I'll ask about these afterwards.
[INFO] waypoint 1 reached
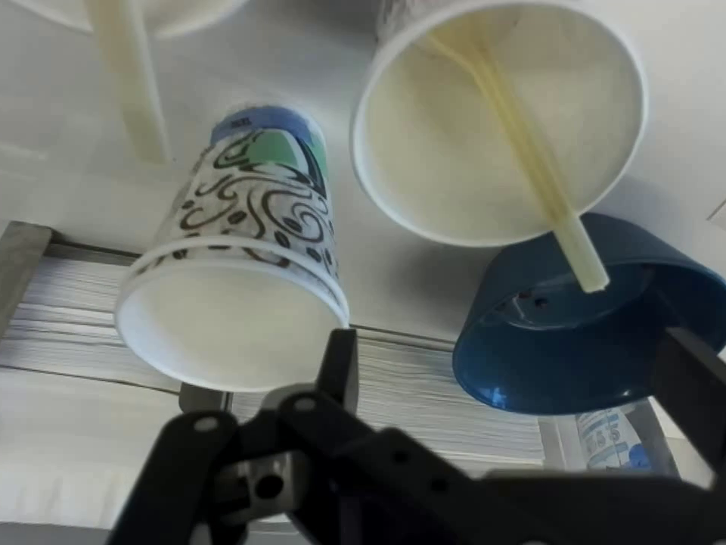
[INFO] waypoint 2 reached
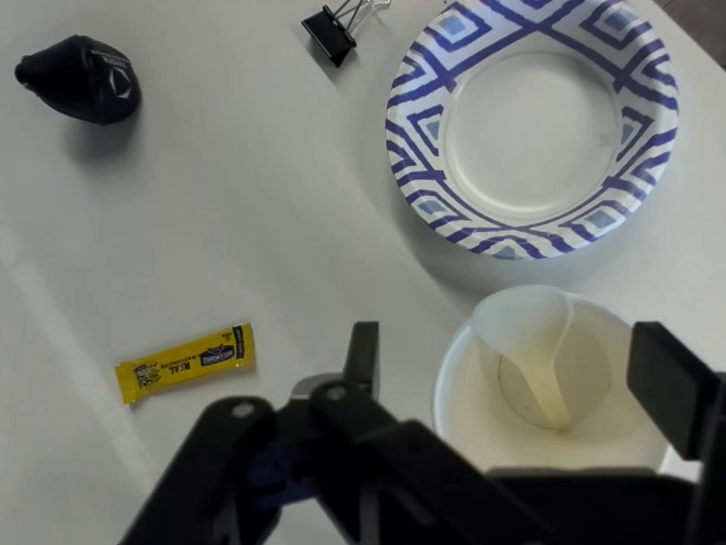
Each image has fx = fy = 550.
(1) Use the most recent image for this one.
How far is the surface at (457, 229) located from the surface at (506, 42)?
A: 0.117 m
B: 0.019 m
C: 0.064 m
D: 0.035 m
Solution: A
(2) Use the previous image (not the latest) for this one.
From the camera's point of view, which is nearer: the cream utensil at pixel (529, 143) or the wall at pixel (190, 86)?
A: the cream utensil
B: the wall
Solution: A
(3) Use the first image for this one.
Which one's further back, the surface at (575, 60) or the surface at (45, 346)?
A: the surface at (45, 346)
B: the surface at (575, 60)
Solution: A
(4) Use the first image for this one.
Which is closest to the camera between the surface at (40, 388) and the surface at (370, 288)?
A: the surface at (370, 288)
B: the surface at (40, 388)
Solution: B
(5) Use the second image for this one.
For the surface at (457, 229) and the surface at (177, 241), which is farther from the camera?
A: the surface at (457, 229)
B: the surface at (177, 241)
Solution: B
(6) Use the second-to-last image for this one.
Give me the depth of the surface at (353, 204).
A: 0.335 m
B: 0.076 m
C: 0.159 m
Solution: A
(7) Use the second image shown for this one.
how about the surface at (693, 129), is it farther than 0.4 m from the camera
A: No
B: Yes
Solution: A
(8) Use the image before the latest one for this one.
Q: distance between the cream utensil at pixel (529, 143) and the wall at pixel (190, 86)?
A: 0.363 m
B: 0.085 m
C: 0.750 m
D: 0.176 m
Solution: D
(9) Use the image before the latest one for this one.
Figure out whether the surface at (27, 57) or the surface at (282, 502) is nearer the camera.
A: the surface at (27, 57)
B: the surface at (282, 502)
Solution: B
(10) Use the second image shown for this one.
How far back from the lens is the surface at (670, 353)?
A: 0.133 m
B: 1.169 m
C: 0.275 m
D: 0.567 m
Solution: A
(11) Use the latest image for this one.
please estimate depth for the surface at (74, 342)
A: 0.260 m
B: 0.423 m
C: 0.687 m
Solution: B
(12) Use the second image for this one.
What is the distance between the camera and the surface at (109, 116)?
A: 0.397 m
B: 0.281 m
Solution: A
